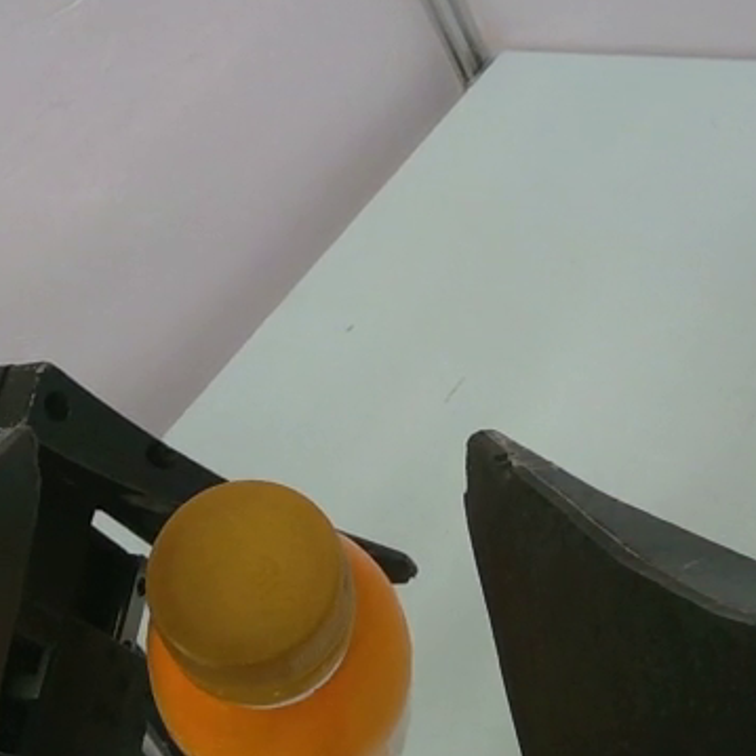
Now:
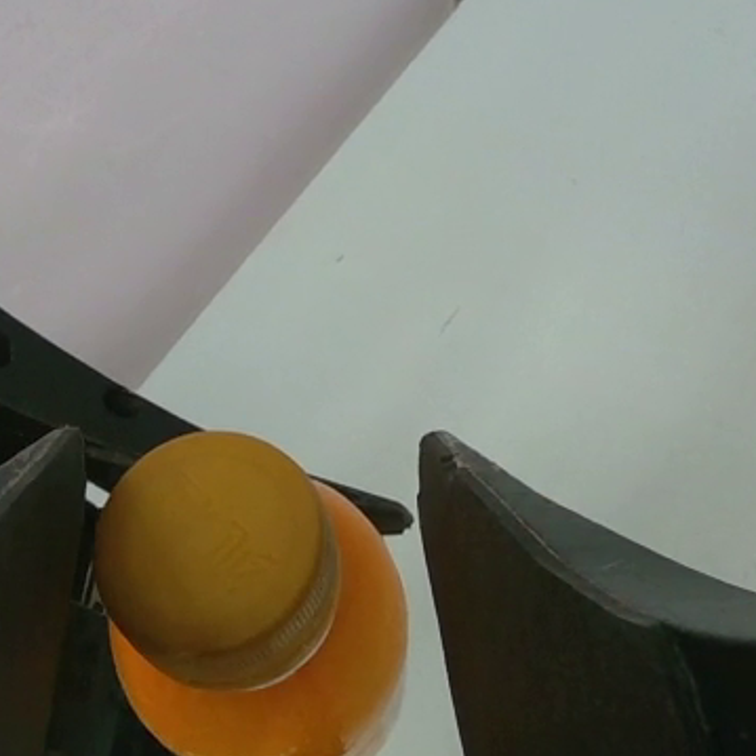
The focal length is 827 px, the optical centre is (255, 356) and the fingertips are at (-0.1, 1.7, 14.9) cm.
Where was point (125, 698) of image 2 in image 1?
[158, 716]
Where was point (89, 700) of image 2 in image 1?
[120, 719]
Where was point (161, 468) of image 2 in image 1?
[201, 512]
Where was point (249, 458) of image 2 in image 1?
[280, 502]
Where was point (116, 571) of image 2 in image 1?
[163, 599]
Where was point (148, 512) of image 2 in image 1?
[191, 548]
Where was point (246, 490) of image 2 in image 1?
[273, 525]
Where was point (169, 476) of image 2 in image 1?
[210, 518]
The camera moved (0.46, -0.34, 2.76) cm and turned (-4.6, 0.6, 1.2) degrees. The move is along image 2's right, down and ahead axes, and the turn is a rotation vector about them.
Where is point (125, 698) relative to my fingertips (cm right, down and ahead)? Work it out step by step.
Match in image 1: (158, 716)
Lens distortion: small
Corrected for the turn = (158, 716) rotated by (4.6, -0.6, -1.2) degrees = (159, 642)
Disparity in y = 642 - 698 = -56 px
Pixels from centre = 642 - 356 = 286 px
Depth = (focal length * move down - pixels from centre * move ahead) / disparity = (827 * (-0.34) - 286 * 2.76) / (-56) = (-281.18 - 789.36) / (-56) = -1070.54 / (-56) = 19.1 cm
Right of the camera = (x - centre x) * depth / focal length = (125 - 255) * 19.1 / 827 = -3.0 cm
Down from the camera = (y - centre y) * depth / focal length = (698 - 356) * 19.1 / 827 = 7.9 cm
Offset = (right, down, depth) - fingertips = (-3.0, 7.9, 19.1) - (-0.1, 1.7, 14.9) = (-2.9, 6.2, 4.2) cm
Between the fingers? no
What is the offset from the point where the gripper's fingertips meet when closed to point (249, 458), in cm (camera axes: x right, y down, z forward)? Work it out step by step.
Match in image 1: (280, 502)
Lens distortion: small
Corrected for the turn = (280, 502) rotated by (4.6, -0.6, -1.2) degrees = (273, 434)
Disparity in x = 273 - 249 = 24 px
Pixels from centre = 273 - 255 = 18 px
Depth = (focal length * move right - pixels from centre * move ahead) / disparity = (827 * 0.46 - 18 * 2.76) / 24 = (380.42 - 49.68) / 24 = 330.74 / 24 = 13.8 cm
Right of the camera = (x - centre x) * depth / focal length = (249 - 255) * 13.8 / 827 = -0.1 cm
Down from the camera = (y - centre y) * depth / focal length = (458 - 356) * 13.8 / 827 = 1.7 cm
Offset = (right, down, depth) - fingertips = (-0.1, 1.7, 13.8) - (-0.1, 1.7, 14.9) = (0.0, 0.0, -1.1) cm
Between the fingers? yes
